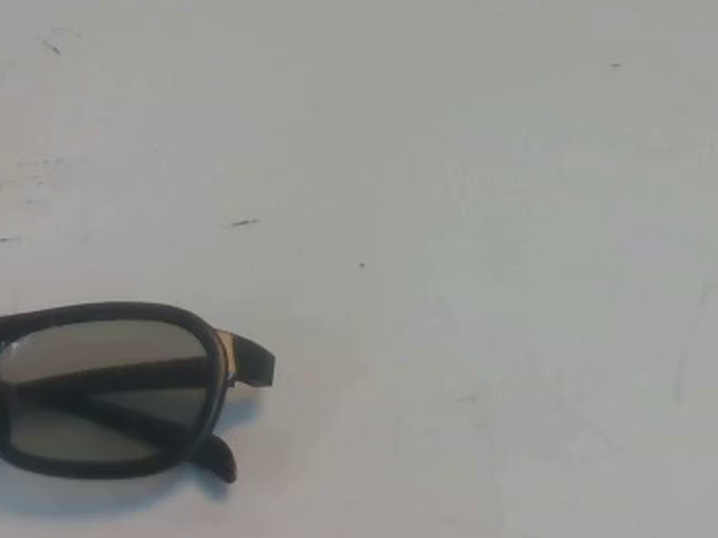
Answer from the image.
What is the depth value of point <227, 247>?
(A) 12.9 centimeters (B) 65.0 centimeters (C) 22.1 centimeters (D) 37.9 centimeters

D

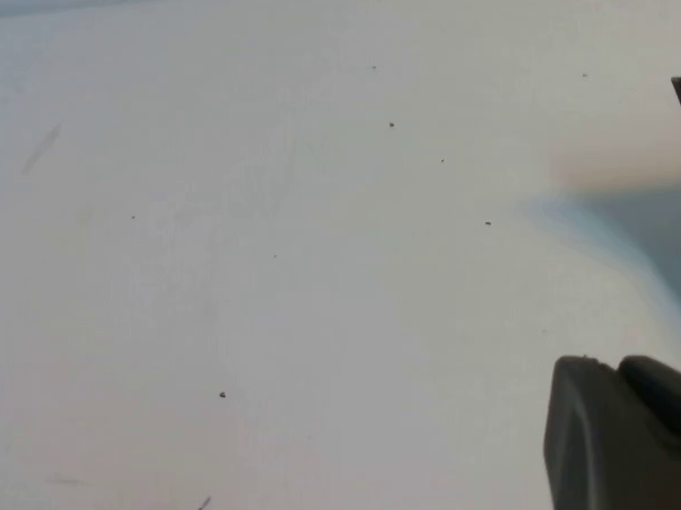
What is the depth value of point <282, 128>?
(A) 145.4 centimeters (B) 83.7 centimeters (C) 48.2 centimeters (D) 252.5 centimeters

C

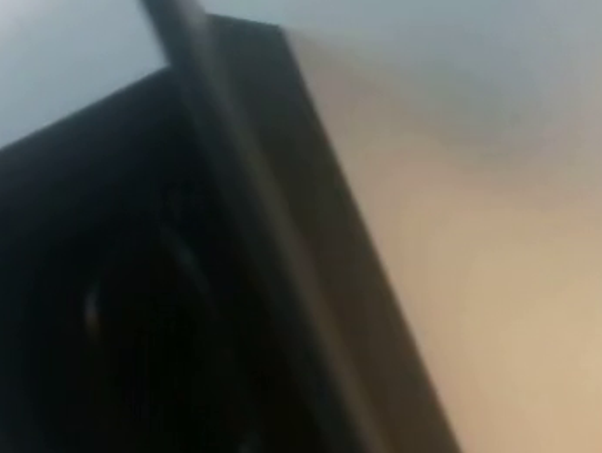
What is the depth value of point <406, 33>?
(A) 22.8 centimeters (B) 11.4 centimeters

A

